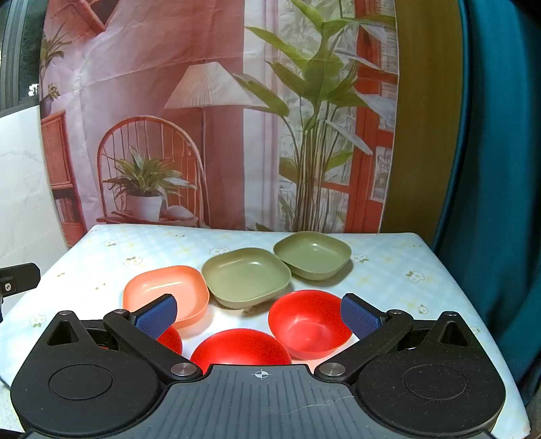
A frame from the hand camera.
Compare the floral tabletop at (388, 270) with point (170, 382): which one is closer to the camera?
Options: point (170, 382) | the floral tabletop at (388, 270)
point (170, 382)

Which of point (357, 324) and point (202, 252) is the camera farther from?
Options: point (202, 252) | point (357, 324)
point (202, 252)

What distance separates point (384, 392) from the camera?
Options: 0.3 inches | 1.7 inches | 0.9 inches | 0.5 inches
1.7 inches

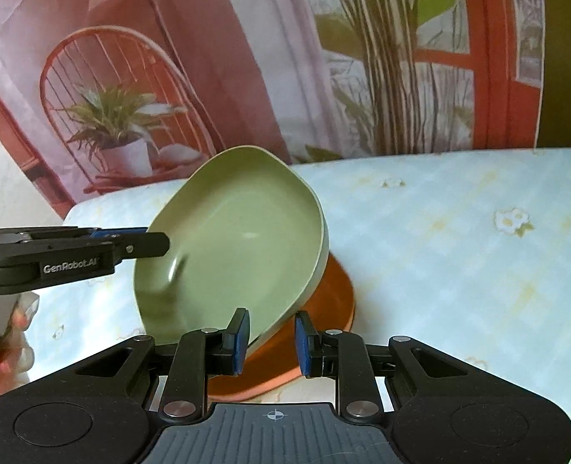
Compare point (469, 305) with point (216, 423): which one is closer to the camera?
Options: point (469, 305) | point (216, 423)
point (216, 423)

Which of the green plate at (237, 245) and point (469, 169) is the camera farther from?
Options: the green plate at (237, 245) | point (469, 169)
point (469, 169)

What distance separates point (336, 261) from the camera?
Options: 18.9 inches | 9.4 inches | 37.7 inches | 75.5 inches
9.4 inches

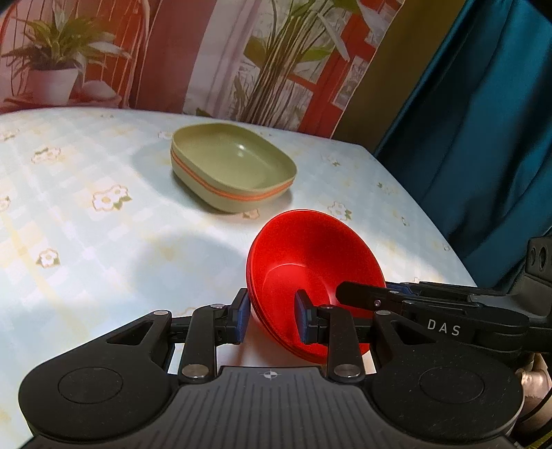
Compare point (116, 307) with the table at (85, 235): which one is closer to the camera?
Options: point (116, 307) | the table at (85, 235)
point (116, 307)

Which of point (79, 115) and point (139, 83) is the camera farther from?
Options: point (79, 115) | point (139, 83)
point (139, 83)

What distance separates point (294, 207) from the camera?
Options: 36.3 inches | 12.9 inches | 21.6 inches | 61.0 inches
12.9 inches

